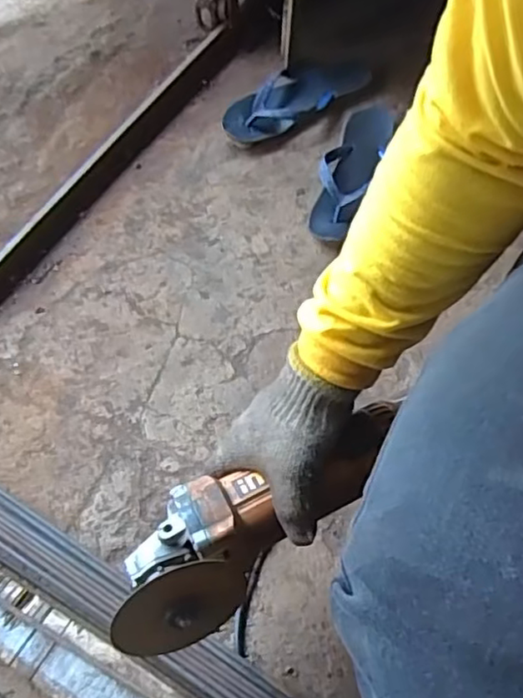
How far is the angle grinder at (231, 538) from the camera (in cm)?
47.4
